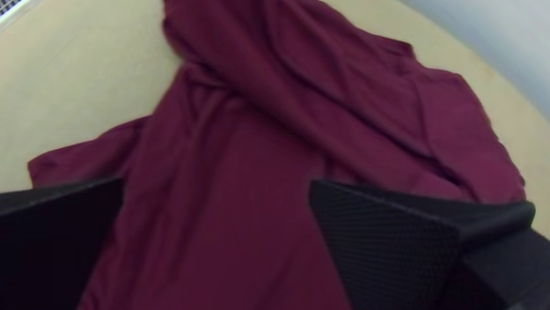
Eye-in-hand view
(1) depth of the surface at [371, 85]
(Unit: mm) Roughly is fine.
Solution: 250
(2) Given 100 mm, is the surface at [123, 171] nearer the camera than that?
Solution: No.
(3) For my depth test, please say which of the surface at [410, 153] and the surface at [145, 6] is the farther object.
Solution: surface at [145, 6]
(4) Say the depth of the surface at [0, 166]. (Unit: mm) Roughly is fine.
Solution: 221
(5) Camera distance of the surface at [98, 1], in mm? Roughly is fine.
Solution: 324
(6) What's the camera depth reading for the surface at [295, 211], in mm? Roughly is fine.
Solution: 232
